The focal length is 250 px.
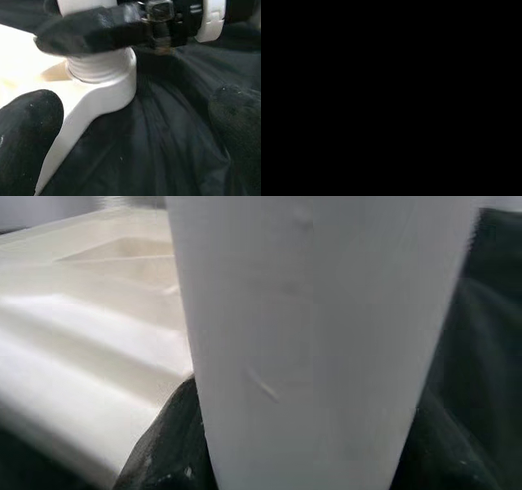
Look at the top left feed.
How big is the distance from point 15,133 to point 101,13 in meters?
0.091

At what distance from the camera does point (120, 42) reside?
5.62 inches

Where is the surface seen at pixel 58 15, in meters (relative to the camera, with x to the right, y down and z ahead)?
(-0.047, -0.053, 0.158)

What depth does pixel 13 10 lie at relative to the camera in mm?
298

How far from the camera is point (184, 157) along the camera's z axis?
17.1 centimetres

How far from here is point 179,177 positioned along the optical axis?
16.3 cm

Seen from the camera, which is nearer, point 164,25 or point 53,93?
point 53,93

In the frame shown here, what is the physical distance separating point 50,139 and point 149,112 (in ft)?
0.376

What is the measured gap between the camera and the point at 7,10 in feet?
0.980

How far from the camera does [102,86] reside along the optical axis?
18.0cm

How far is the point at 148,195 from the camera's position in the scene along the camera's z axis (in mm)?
154

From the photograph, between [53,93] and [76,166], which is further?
[76,166]

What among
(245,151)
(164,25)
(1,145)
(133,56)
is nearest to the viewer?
(1,145)

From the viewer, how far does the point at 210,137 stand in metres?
0.179

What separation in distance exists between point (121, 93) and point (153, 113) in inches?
1.10

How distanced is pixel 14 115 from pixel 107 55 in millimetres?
105

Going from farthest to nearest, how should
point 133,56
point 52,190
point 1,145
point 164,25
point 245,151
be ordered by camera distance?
point 133,56
point 52,190
point 164,25
point 245,151
point 1,145

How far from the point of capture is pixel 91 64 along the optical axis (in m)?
0.169

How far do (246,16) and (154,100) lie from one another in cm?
8.7

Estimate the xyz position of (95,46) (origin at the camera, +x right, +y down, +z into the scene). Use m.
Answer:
(-0.021, -0.030, 0.144)

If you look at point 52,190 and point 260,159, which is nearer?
point 260,159

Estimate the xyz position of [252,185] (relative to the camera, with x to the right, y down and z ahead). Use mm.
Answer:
(36, 26, 78)

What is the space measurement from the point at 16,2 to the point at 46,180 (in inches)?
9.62
